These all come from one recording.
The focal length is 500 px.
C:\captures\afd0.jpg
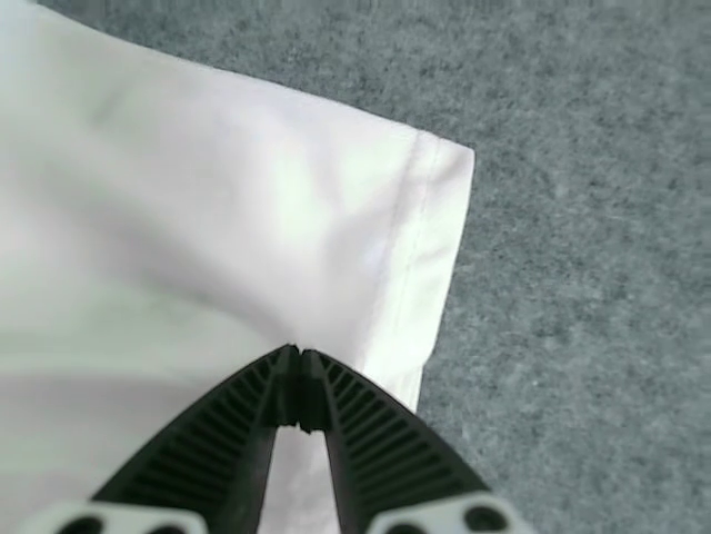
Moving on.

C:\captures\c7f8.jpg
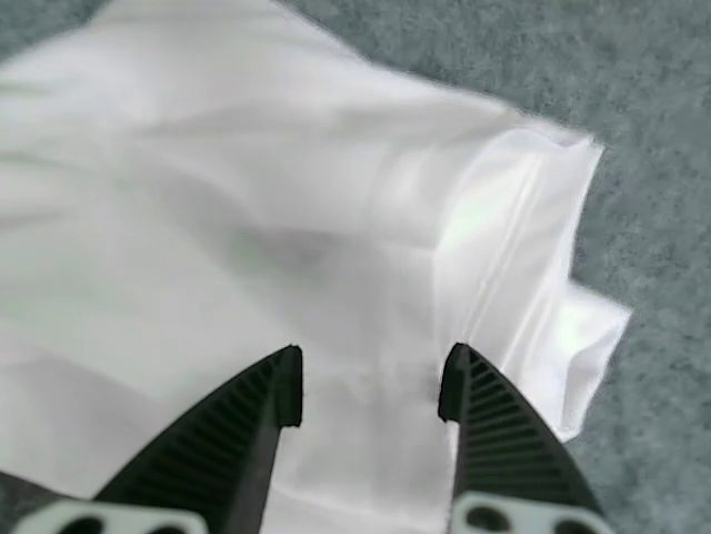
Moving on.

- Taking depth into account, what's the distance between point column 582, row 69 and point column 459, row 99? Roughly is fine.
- about 5 cm
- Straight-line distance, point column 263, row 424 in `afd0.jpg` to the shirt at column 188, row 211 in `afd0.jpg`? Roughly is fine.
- about 7 cm
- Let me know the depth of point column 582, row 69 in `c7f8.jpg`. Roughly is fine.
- about 18 cm
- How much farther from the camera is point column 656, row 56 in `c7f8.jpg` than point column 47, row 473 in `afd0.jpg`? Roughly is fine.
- 5 cm
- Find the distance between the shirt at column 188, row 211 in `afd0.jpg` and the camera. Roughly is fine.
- about 14 cm
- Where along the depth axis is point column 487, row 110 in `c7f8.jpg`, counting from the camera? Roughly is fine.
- about 17 cm
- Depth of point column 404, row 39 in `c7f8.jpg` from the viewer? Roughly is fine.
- about 18 cm
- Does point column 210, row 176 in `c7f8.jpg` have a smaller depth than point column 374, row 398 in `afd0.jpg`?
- no
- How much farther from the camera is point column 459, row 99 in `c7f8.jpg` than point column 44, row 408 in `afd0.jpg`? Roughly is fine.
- 4 cm
